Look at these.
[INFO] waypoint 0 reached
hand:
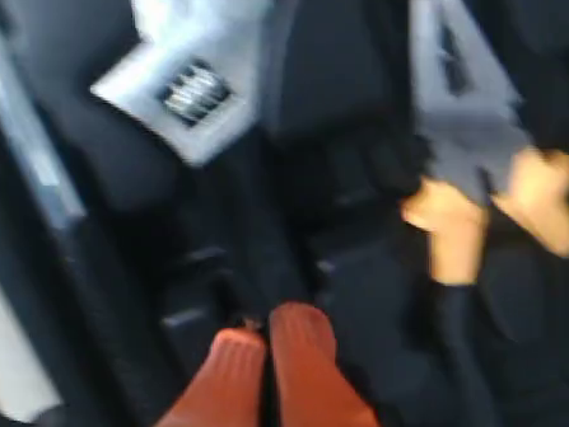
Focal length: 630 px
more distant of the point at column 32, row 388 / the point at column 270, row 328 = point at column 32, row 388
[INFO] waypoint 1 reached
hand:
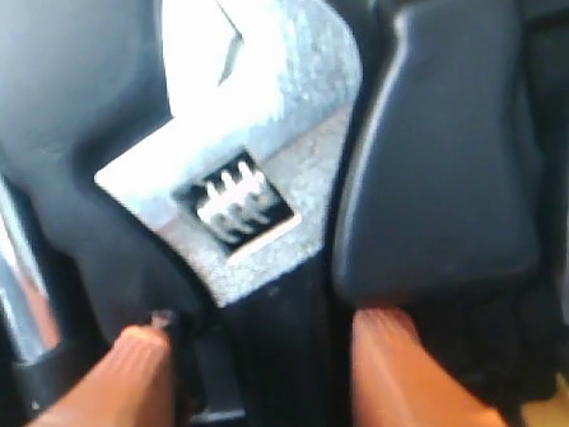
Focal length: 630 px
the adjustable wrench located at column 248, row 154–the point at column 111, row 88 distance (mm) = 23
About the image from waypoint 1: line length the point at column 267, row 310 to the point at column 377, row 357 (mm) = 20
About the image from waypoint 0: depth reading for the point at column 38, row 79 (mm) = 128
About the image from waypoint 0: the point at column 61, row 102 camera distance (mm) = 130
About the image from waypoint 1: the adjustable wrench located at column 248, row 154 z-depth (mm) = 97
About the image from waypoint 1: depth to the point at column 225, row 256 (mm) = 103
